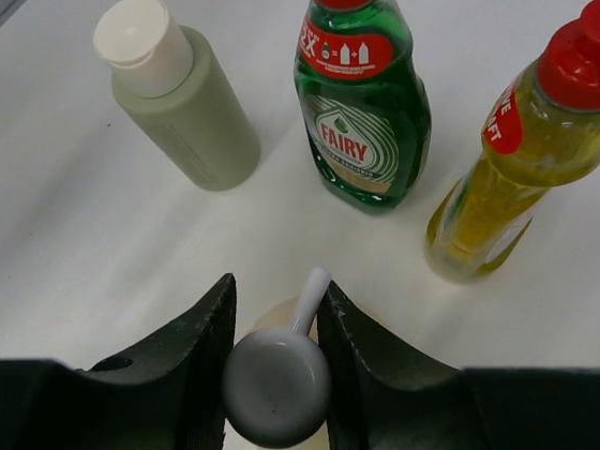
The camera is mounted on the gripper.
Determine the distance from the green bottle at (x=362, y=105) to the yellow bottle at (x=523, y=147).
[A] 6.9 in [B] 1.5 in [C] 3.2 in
C
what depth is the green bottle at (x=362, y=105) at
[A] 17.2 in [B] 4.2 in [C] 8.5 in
C
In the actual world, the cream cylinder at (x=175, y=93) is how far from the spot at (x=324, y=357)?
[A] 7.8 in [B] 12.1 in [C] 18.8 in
A
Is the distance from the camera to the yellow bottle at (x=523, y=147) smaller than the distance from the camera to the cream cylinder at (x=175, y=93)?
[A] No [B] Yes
B
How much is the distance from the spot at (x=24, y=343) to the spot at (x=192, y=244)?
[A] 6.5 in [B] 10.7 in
A
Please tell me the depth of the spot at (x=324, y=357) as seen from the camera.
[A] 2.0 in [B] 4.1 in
B
